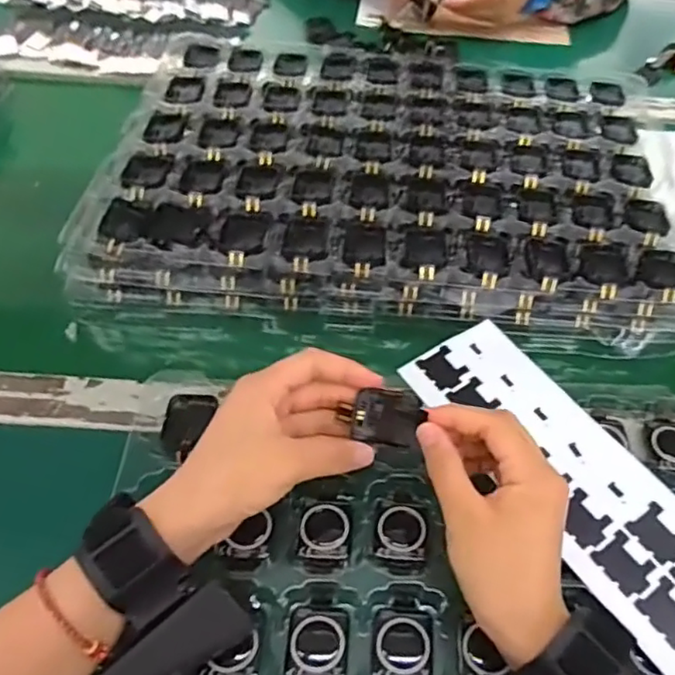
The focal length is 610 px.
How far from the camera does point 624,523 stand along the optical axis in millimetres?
353

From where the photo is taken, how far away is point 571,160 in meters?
0.55

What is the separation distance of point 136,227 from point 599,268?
358 mm

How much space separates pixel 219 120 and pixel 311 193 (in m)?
0.14

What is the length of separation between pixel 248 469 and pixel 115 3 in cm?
73.7

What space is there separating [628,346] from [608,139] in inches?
8.60

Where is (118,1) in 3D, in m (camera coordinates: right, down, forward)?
(-0.275, -0.426, 0.815)

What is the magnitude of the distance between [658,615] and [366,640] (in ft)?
0.53

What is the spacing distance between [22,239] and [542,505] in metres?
0.64

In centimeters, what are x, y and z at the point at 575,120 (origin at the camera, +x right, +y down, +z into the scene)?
(23.2, -21.0, 58.4)

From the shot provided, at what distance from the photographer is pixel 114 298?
49.5cm

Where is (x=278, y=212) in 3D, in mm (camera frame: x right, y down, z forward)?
(-45, -98, 492)

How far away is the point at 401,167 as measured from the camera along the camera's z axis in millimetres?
534

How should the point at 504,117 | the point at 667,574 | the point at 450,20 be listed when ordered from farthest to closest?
the point at 450,20 → the point at 504,117 → the point at 667,574

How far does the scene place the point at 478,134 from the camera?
1.850 feet

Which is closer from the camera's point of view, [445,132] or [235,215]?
[235,215]

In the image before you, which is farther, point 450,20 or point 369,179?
point 450,20

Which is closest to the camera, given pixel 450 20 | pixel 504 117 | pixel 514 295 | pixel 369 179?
pixel 514 295

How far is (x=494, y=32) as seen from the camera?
806 millimetres

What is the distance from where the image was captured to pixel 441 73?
2.092 ft

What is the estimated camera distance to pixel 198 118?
0.58 metres

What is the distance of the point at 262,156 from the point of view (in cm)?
54.0

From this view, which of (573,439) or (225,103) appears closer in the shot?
(573,439)
